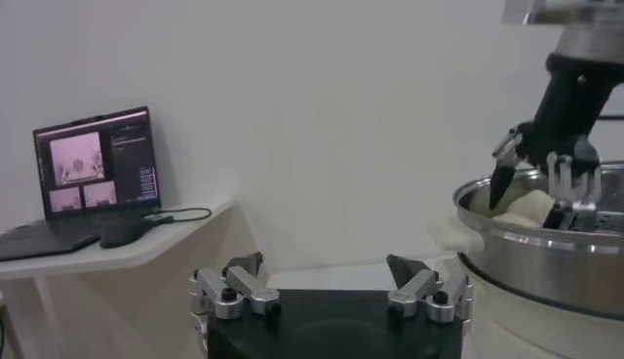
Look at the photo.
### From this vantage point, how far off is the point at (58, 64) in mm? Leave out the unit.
839

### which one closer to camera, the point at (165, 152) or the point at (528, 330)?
point at (528, 330)

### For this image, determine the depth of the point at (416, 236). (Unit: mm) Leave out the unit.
747

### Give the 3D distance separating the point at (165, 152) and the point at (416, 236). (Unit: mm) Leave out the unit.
660

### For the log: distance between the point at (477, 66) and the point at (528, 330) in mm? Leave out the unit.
539

